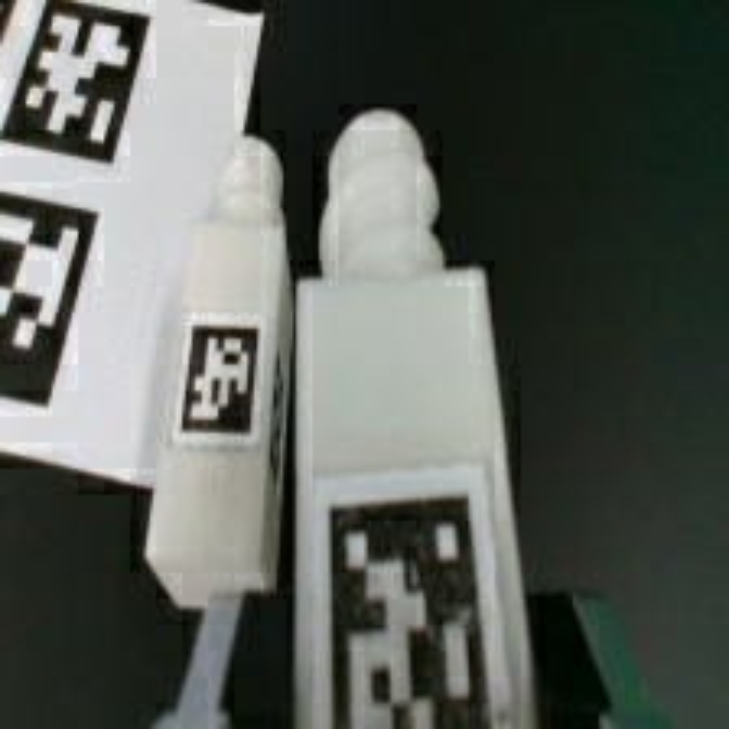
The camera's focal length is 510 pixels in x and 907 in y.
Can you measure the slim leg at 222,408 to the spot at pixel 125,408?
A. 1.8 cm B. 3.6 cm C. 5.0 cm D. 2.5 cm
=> C.
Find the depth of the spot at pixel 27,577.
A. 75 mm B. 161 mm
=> B.
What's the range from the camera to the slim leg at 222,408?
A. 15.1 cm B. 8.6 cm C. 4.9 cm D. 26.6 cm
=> A.
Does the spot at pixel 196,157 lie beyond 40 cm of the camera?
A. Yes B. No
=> B.
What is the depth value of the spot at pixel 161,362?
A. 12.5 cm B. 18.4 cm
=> B.
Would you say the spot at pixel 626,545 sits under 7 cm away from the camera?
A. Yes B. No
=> B.
